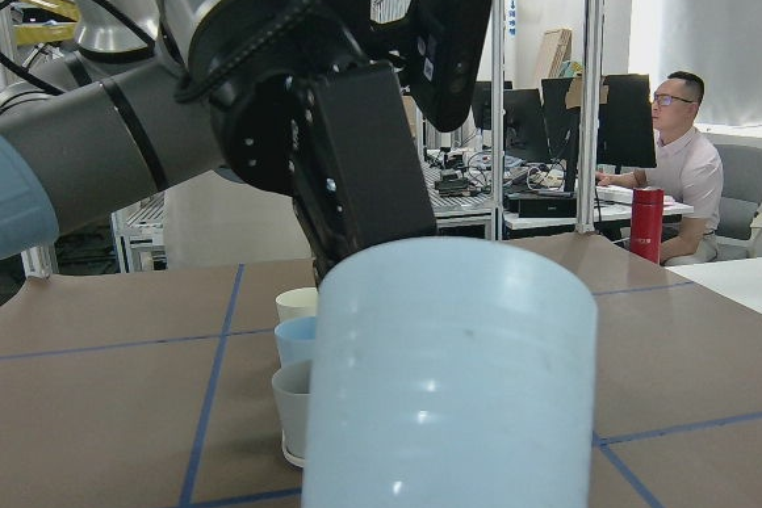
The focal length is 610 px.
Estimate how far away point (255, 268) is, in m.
1.254
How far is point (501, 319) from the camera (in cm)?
14.8
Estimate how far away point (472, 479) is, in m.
0.136
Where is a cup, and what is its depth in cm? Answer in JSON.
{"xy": [453, 366], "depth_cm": 14.2}
